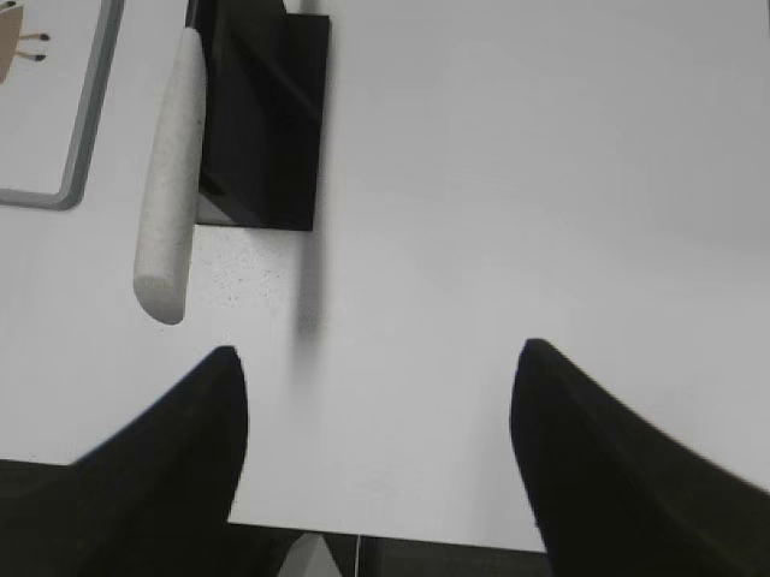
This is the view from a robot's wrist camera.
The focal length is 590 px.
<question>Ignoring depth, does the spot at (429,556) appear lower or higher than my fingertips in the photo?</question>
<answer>lower</answer>
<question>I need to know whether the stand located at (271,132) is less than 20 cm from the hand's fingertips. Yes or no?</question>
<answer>no</answer>
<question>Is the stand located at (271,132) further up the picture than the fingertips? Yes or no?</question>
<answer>yes</answer>
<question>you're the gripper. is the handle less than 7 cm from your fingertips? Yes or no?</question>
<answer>no</answer>
